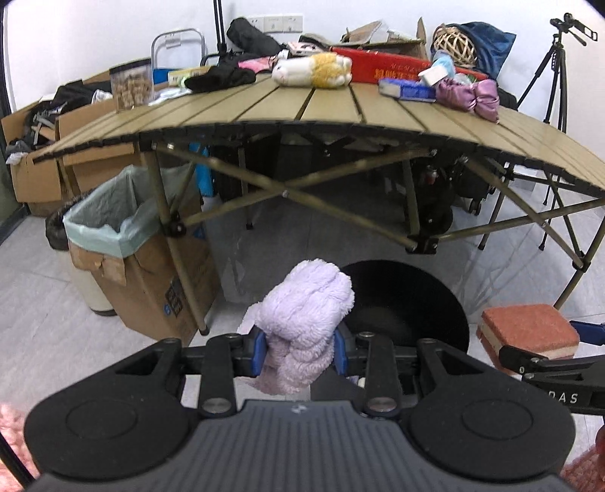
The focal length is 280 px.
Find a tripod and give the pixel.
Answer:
[562, 81]

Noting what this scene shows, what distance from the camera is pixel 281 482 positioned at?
37 millimetres

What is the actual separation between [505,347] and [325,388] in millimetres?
239

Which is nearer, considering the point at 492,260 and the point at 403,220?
the point at 492,260

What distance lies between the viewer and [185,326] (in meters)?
0.580

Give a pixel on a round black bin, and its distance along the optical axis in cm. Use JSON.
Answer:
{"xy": [408, 303], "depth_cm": 43.6}

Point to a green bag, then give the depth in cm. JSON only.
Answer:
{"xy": [125, 235], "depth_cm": 36.9}

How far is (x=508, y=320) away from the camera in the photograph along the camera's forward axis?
19.7 centimetres

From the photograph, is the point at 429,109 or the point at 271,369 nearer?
the point at 271,369

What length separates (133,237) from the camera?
383 mm

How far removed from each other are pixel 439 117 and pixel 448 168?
23.26 inches

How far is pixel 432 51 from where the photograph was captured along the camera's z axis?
0.899 metres

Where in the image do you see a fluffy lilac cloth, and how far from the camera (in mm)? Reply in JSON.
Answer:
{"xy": [308, 310], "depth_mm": 126}

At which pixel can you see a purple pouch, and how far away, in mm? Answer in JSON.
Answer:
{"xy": [469, 97], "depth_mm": 311}

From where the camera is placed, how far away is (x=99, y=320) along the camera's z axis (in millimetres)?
635

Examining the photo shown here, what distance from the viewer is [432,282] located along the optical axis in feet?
1.278

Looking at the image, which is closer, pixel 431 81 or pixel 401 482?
pixel 401 482

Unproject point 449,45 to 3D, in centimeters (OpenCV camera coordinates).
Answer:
(60.6, -84.5, 79.1)

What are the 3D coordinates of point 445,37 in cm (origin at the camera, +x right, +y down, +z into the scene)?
(59.7, -88.9, 78.9)

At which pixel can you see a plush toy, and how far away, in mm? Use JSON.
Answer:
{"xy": [314, 70], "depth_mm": 360}

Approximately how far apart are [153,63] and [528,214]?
5.256 feet

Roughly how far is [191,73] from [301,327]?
2.352 ft

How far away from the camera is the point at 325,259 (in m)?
0.836
